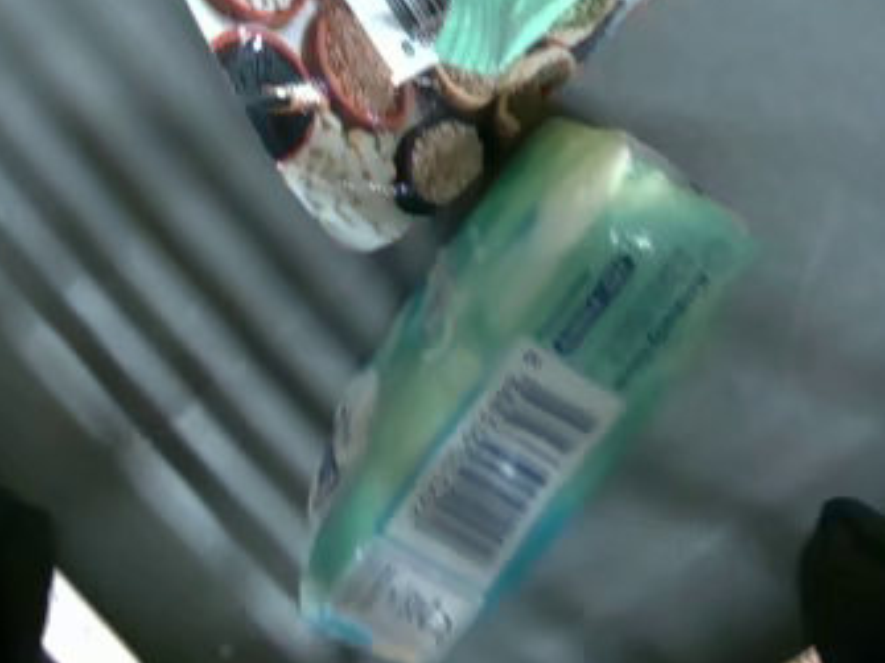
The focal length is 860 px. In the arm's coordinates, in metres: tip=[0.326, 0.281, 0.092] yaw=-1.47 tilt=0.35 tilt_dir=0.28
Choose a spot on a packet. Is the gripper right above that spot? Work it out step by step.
Packet: at (548, 328)
Where the gripper would land: (416, 486)
Gap right in the image ≈ 0.016 m
Gap up in the image ≈ 0.020 m
Image right, in the arm's axes = (cos(yaw), sin(yaw)) = (cos(-1.47), sin(-1.47)) = (0.101, -0.995)
Image up, in the arm's axes = (-sin(yaw), cos(yaw)) = (0.995, 0.101)
Move = gap right · image right + gap up · image up = 0.016 · (0.101, -0.995) + 0.020 · (0.995, 0.101) = (0.022, -0.014) m
Target = tip + move = (0.326, 0.281) + (0.022, -0.014) = (0.348, 0.267) m
Length of the move = √(0.022² + (-0.014)²) = 0.026 m
Lined up (within 0.02 m)? 0.026 ≥ 0.02, so no
